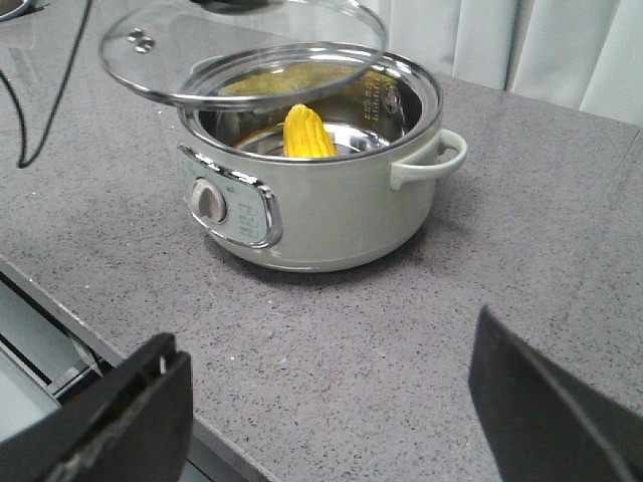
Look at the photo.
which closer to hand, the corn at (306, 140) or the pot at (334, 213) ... the pot
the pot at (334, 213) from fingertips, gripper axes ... right by 0.007 m / down by 0.055 m / forward by 0.275 m
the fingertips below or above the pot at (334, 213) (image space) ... below
